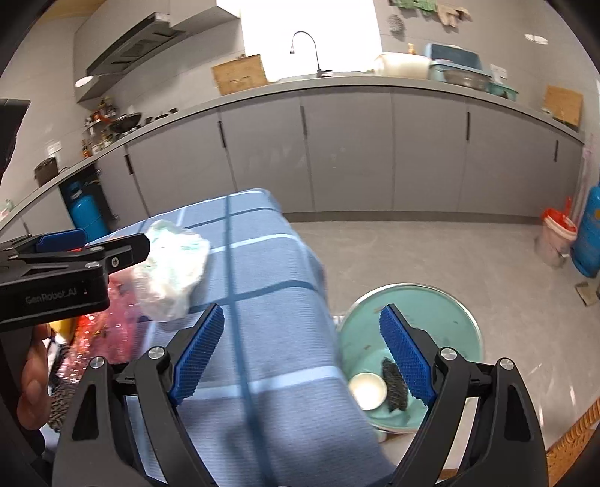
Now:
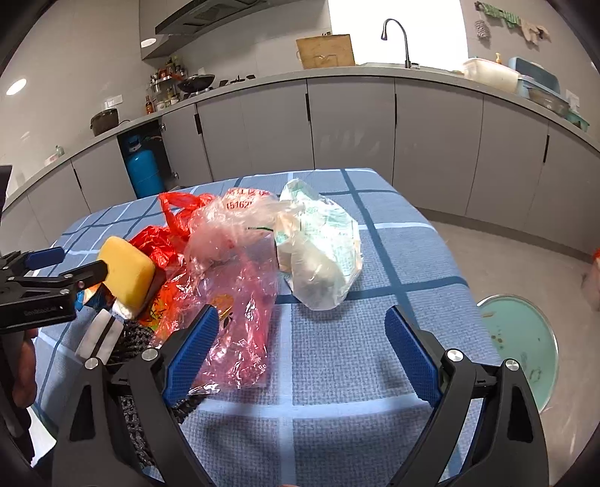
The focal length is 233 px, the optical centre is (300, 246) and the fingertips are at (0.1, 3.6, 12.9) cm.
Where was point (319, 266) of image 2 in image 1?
[155, 289]
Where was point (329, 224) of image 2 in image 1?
[183, 253]
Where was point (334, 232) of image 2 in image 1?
[184, 259]
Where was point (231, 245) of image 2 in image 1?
[115, 281]
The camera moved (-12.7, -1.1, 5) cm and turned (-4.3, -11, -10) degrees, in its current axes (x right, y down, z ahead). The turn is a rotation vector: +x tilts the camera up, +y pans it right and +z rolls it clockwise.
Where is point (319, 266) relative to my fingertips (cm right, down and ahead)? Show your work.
In image 1: (155, 289)
Lens distortion: too large to triangulate
Depth ≈ 17.8 cm
Right of the camera = (x - centre x) * depth / focal length = (319 - 300) * 17.8 / 233 = 1.5 cm
Down from the camera = (y - centre y) * depth / focal length = (266 - 246) * 17.8 / 233 = 1.5 cm
From the fingertips = (right, down, depth) - fingertips = (1.5, 1.5, 17.8) - (0.1, 3.6, 12.9) = (1.4, -2.1, 4.9) cm
Between the fingers? no
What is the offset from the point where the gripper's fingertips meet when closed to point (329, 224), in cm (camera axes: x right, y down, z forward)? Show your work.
In image 1: (183, 253)
Lens distortion: too large to triangulate
Depth ≈ 24.8 cm
Right of the camera = (x - centre x) * depth / focal length = (329 - 300) * 24.8 / 233 = 3.1 cm
Down from the camera = (y - centre y) * depth / focal length = (224 - 246) * 24.8 / 233 = -2.3 cm
From the fingertips = (right, down, depth) - fingertips = (3.1, -2.3, 24.8) - (0.1, 3.6, 12.9) = (3.0, -5.9, 11.9) cm
Between the fingers? no
